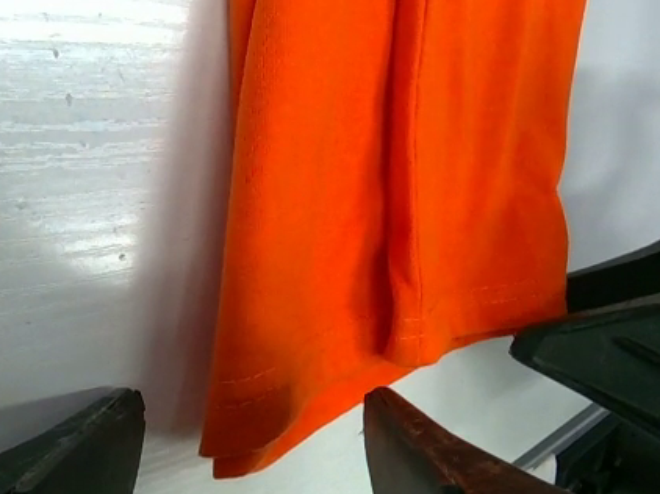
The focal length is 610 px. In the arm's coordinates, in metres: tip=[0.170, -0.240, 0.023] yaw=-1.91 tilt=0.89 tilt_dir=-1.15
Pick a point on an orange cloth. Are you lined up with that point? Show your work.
Orange cloth: pixel (398, 232)
Going straight down, the gripper lands at: (244, 397)
Error right in the image: about 0.065 m
Error up in the image: about 0.032 m
Image right, in the arm's axes = (cos(yaw), sin(yaw)) = (cos(-1.91), sin(-1.91)) = (-0.333, -0.943)
Image up, in the arm's axes = (-sin(yaw), cos(yaw)) = (0.943, -0.333)
Move = error right * image right + error up * image up = 0.065 * (-0.333, -0.943) + 0.032 * (0.943, -0.333) = (0.009, -0.072) m
New position = tip + move = (0.170, -0.240) + (0.009, -0.072) = (0.179, -0.312) m
Distance to move = sqrt(0.009^2 + (-0.072)^2) = 0.073 m
Lined up (within 0.02 m)? 0.073 >= 0.02, so no
